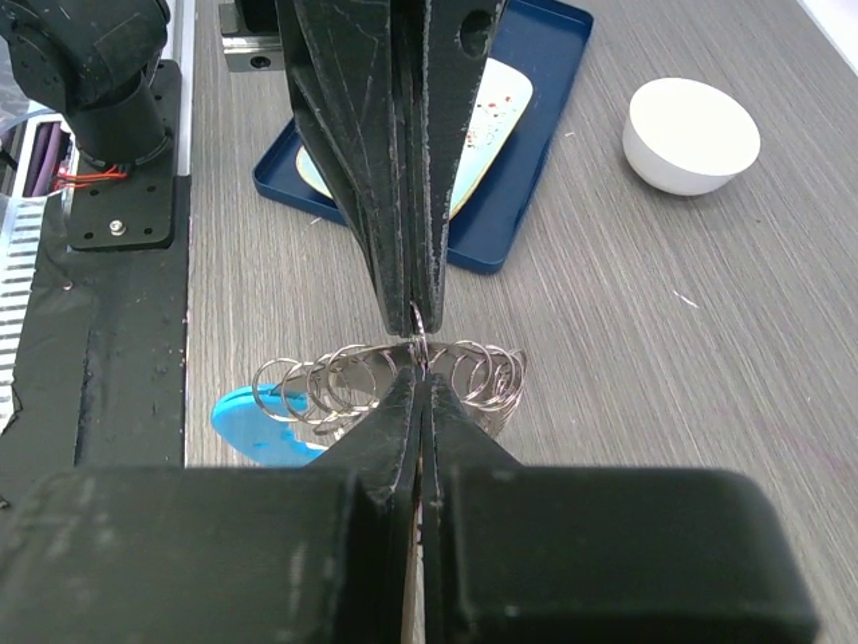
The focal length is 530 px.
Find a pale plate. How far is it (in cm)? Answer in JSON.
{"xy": [504, 93], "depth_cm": 47.5}
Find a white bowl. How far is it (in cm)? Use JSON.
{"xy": [689, 137], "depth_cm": 46.3}
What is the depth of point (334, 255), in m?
0.395
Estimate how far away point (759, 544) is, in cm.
3.2
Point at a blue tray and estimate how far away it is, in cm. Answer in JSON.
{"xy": [543, 34], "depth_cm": 54.6}
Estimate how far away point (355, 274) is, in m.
0.390
